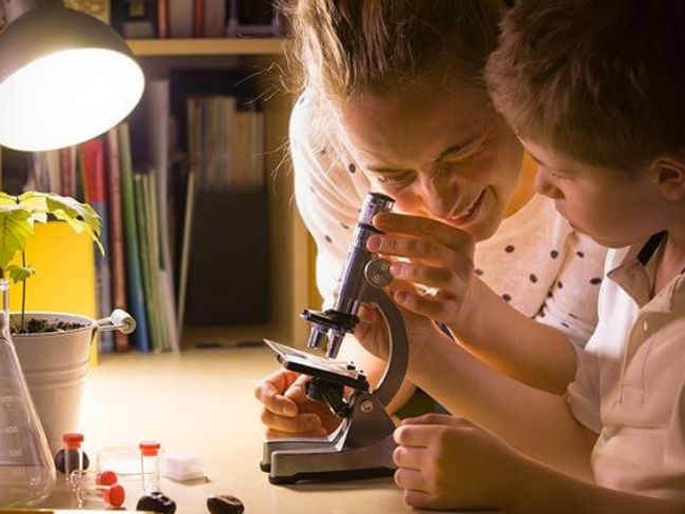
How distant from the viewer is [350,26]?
155 cm

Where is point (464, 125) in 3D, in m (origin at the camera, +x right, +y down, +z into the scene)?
(0.14, -0.15, 1.55)

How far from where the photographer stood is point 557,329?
1847mm

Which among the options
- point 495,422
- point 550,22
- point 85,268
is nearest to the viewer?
point 550,22

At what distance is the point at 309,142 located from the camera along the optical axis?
1.92m

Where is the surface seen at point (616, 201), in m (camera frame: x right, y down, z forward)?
(0.27, -0.05, 1.38)

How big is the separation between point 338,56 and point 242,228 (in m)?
0.95

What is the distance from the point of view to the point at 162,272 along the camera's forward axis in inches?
92.3

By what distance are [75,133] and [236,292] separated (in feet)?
2.24

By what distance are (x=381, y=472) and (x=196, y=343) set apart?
88cm

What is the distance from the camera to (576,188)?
1.39 m

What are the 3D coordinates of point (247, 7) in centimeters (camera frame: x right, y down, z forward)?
(-16, -42, 235)

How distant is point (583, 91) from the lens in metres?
1.32

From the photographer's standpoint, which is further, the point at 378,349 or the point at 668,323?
the point at 378,349

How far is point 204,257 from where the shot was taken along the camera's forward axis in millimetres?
2465

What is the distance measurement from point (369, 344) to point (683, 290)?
43 cm

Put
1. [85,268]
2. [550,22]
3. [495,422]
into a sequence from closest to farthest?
[550,22]
[495,422]
[85,268]

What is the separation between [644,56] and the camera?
1288mm

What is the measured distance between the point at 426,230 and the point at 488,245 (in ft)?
1.22

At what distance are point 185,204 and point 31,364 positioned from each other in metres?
0.93

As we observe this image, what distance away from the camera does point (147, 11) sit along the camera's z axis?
7.62ft

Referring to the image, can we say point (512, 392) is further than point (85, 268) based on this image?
No

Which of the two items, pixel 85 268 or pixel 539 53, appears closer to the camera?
pixel 539 53
